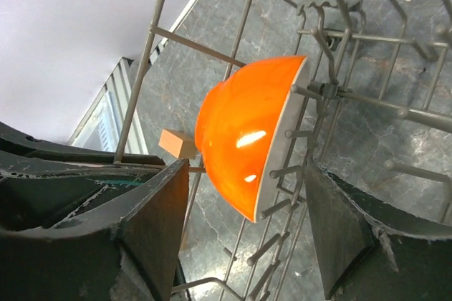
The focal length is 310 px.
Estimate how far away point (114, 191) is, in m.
0.188
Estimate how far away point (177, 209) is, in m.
0.121
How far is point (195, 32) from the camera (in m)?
0.433
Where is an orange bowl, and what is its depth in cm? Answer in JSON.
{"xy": [250, 107], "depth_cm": 16.5}
